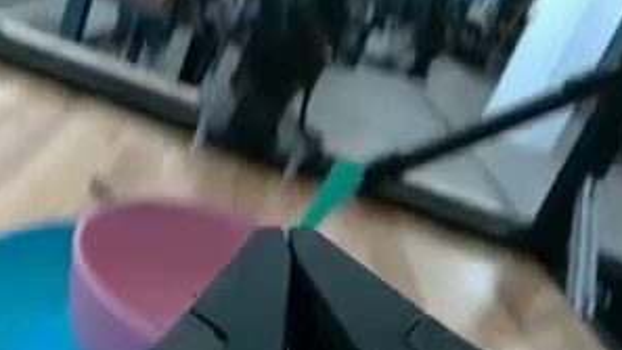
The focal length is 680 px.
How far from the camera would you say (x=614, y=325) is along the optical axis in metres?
0.844

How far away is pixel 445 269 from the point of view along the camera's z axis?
2.293ft

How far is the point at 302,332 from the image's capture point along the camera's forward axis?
8.9 centimetres

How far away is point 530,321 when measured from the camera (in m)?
0.663

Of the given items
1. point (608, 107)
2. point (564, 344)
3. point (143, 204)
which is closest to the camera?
point (143, 204)

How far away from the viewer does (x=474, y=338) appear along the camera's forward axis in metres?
0.583

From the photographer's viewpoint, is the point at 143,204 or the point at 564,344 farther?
the point at 564,344

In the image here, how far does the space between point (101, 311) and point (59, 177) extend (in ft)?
0.951

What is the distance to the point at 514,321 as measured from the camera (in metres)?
0.648

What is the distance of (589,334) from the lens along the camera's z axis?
0.689 m

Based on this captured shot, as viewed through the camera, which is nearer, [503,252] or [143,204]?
[143,204]

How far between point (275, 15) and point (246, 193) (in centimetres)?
18.2

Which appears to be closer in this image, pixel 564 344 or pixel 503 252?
pixel 564 344

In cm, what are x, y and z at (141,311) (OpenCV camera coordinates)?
(-9.6, 7.6, 37.6)

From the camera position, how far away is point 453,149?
0.797 meters

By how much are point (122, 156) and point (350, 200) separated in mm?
273

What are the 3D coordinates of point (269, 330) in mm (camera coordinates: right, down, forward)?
(-5, 16, 71)

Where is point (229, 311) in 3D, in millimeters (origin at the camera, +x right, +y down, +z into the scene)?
(-9, 15, 74)

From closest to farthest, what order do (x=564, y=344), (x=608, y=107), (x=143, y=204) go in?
1. (x=143, y=204)
2. (x=564, y=344)
3. (x=608, y=107)

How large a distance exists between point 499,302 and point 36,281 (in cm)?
44.6

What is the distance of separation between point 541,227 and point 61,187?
1.837 ft

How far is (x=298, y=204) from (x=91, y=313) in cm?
41.9

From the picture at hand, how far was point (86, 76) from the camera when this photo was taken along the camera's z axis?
775 millimetres
